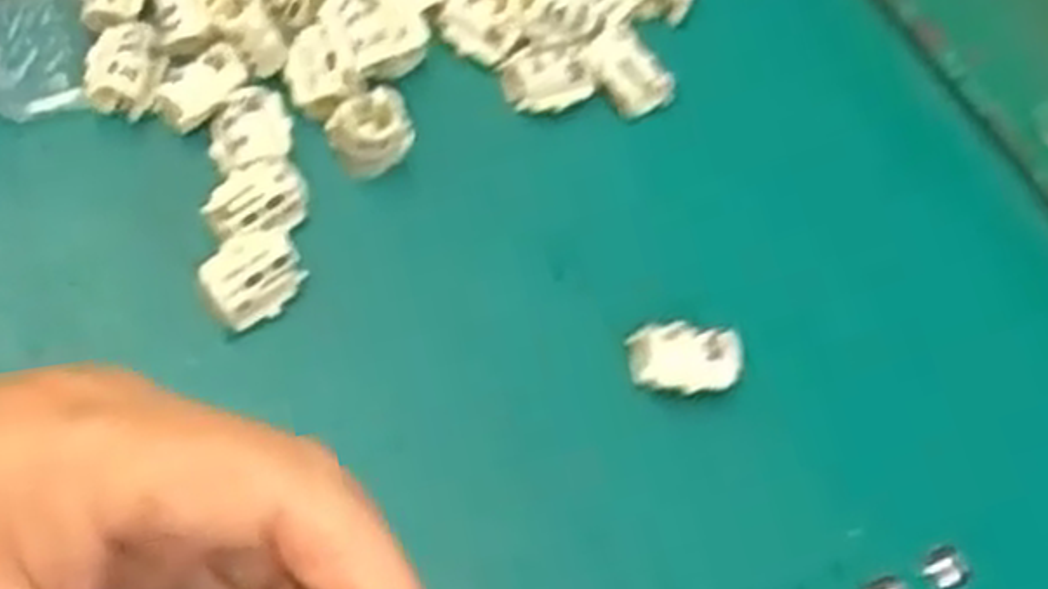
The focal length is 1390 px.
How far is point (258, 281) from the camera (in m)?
0.33
